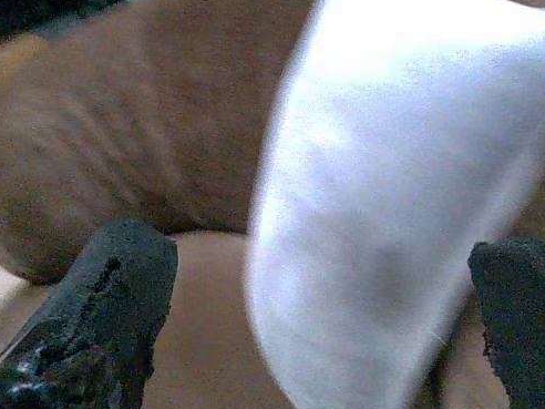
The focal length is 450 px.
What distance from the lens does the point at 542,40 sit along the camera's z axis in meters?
0.205

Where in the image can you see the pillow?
(411, 188)

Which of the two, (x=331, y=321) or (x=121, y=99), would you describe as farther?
(x=121, y=99)

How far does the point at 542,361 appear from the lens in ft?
0.249

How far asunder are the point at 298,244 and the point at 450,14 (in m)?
0.188

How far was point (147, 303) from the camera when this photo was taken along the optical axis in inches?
3.24

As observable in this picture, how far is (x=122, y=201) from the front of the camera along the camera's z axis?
2.270ft

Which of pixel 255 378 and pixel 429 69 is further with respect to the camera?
pixel 255 378

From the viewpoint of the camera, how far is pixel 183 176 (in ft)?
2.217

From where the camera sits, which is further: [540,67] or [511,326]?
[540,67]

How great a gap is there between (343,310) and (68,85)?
518 millimetres

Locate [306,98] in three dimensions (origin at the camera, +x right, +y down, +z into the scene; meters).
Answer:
(0.025, -0.077, 0.328)

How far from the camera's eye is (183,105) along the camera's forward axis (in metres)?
0.634

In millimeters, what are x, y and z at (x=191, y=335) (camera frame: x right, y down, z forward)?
(-97, 157, 544)

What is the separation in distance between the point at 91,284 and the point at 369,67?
238mm

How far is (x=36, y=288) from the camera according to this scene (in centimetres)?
69.8

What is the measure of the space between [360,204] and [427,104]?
0.252ft

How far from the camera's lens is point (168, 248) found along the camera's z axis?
9.8 cm
